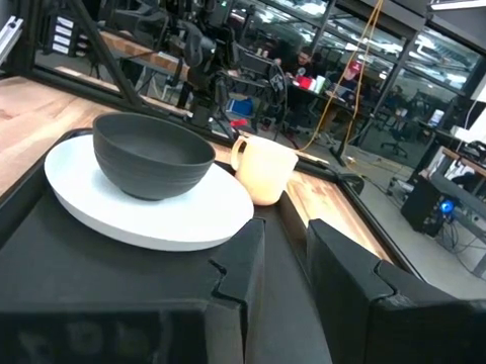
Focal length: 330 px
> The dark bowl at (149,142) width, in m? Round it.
roughly 0.13 m
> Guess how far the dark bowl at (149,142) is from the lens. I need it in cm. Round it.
Around 45 cm.
